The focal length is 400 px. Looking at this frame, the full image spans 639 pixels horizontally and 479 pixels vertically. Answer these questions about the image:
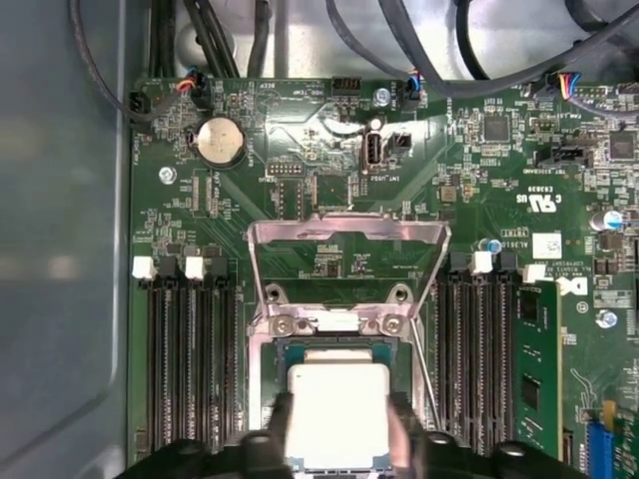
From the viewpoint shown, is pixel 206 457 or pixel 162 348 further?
pixel 162 348

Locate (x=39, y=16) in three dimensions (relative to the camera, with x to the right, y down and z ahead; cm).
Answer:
(-8.4, -6.9, 11.9)

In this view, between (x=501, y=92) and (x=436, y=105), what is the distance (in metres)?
0.031

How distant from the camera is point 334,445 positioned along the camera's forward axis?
16.4cm

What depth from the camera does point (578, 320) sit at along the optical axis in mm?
175

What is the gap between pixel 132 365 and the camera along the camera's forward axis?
168 mm

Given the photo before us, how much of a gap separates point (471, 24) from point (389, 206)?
0.335 feet

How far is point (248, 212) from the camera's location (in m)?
0.174

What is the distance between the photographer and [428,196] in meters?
0.175

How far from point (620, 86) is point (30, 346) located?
0.253m

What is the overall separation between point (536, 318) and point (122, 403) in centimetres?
17.3

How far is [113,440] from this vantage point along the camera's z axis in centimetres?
16.1

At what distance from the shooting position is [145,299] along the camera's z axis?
169 millimetres

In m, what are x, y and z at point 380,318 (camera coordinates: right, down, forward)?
(0.027, 0.032, 0.168)

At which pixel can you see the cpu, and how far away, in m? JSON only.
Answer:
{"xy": [338, 394], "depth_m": 0.163}

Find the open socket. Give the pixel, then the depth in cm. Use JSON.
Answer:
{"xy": [344, 321], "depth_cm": 16.7}

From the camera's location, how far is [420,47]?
0.137m

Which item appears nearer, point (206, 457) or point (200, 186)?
point (206, 457)

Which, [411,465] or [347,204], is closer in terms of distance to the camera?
[411,465]
